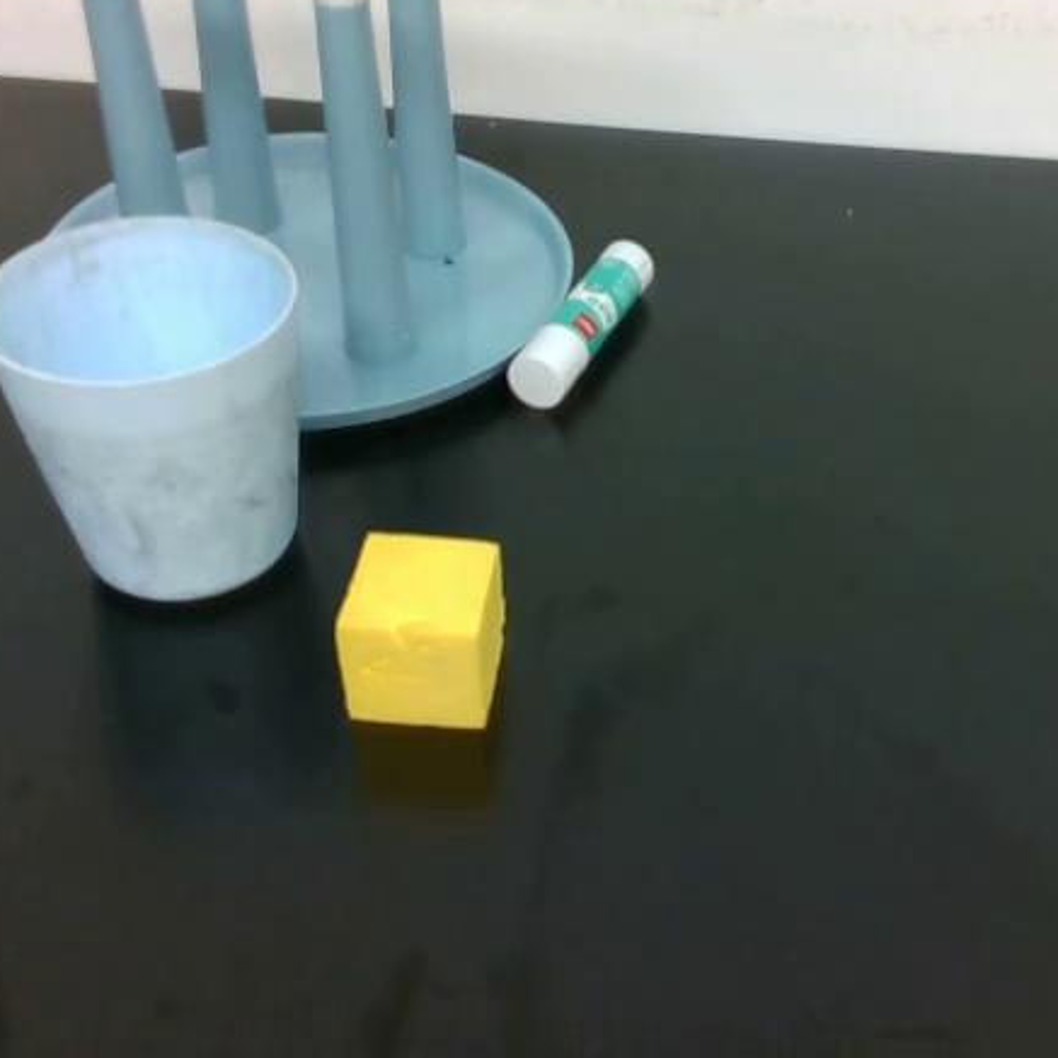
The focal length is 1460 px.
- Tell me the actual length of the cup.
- 10.0 centimeters
